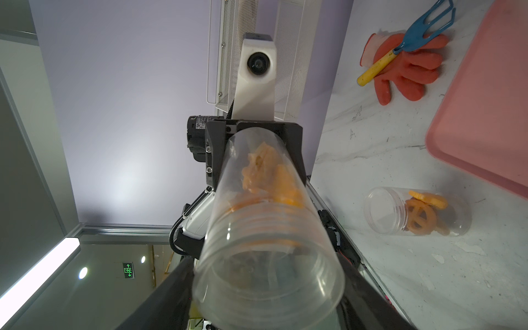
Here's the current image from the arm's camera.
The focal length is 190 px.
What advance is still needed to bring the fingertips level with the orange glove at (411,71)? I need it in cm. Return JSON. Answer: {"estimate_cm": 32}
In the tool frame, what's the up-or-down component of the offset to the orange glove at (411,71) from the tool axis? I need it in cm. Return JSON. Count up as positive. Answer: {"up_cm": 7}
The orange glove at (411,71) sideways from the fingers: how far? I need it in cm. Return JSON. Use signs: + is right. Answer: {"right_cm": 28}
